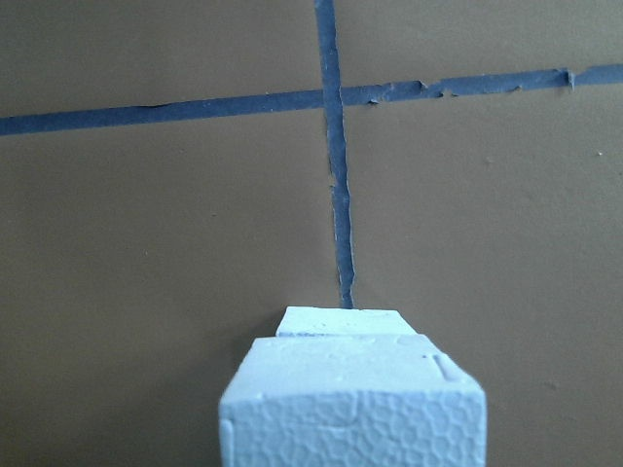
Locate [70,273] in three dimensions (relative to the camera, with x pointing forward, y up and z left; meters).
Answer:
(0.248, -0.021, 0.132)

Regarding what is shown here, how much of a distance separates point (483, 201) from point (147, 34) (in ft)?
0.664

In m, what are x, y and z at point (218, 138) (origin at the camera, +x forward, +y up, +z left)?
(0.245, 0.053, 0.051)

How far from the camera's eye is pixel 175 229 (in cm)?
24.7

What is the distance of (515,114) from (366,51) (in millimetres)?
87

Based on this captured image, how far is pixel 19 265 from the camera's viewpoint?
0.249 metres

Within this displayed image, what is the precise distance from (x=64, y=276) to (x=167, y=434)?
10.4 cm

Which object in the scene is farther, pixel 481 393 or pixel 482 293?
pixel 482 293

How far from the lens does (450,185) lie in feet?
0.799

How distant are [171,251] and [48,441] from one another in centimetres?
12.7

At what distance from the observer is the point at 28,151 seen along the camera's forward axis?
0.247m

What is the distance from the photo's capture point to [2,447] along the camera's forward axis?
9.89 inches

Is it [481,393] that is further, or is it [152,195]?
[152,195]

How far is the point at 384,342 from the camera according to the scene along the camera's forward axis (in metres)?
0.144

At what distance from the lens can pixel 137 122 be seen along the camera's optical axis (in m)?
0.246

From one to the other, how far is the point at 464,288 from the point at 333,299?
0.071 meters

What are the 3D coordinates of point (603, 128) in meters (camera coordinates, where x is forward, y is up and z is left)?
(0.242, 0.058, -0.156)

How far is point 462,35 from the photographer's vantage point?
24.2cm

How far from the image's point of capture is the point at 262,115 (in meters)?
0.244

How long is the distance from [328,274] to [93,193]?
0.135m
